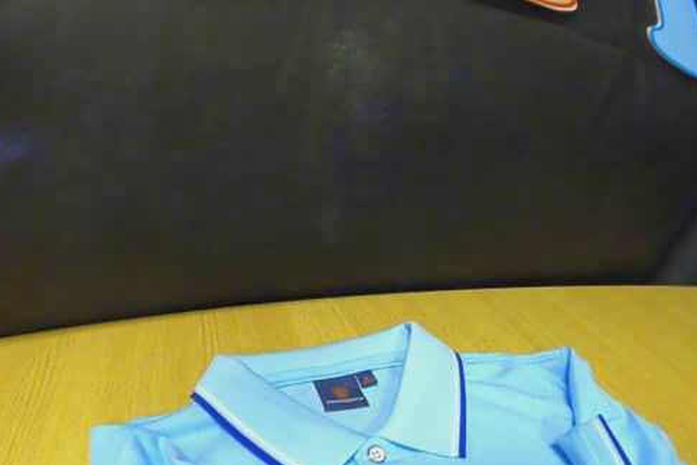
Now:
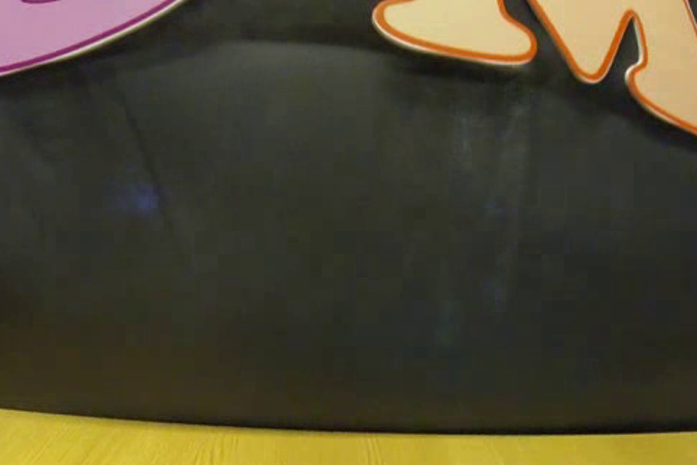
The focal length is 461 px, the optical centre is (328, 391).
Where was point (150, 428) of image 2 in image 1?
out of view
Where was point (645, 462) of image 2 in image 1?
[508, 314]
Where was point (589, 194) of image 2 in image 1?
[398, 45]
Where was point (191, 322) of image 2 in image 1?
[3, 232]
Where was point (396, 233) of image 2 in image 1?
[186, 105]
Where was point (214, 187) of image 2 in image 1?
[8, 99]
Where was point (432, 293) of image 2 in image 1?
[233, 158]
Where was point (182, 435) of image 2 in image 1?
[18, 348]
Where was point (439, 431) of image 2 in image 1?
[273, 301]
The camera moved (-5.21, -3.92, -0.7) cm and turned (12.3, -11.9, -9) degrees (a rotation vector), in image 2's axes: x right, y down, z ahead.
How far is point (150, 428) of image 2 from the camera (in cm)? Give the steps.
Same point in image 1: out of view, so can't triangulate
Depth ~ 35.0 cm
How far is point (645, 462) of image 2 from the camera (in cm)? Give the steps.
Same point in image 1: (508, 314)
Lens distortion: too large to triangulate
Depth ~ 32.6 cm
